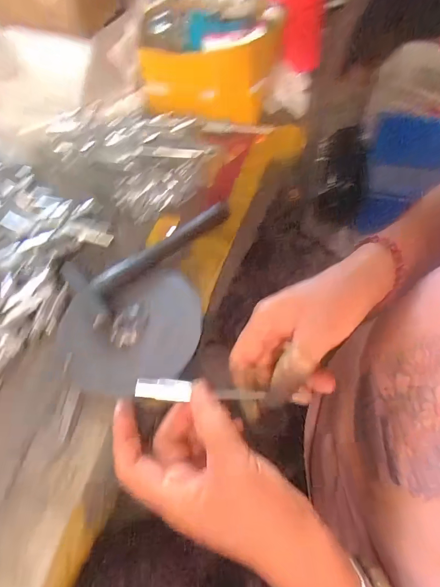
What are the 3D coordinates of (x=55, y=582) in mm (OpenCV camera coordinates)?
(-104, 183, 223)

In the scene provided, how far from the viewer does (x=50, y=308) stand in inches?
12.76

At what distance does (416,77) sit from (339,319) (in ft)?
4.813

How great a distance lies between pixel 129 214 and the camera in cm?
39.3

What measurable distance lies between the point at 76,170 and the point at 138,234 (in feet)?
0.475

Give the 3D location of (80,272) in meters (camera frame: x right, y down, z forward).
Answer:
(-0.136, -0.021, 0.342)

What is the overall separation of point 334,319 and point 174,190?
0.240m

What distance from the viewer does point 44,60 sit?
1.687 feet

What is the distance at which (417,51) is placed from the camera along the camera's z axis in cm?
123.5

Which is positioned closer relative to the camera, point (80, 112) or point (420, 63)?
point (80, 112)

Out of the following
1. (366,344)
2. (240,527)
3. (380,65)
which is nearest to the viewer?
(240,527)

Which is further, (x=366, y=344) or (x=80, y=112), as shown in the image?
(x=80, y=112)

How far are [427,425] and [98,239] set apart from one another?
0.338 metres

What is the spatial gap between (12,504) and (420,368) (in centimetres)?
31.0

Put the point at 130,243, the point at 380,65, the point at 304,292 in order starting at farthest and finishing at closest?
the point at 380,65, the point at 130,243, the point at 304,292

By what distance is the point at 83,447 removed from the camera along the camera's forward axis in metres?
0.266

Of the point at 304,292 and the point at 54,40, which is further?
the point at 54,40

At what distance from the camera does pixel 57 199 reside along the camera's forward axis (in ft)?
1.363

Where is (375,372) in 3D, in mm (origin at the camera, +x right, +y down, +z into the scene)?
(130, 66, 294)

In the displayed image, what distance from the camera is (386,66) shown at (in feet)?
3.981

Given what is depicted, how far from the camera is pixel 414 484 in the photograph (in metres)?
0.228

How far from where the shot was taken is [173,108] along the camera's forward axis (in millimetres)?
453

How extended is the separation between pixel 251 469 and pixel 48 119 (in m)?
0.513
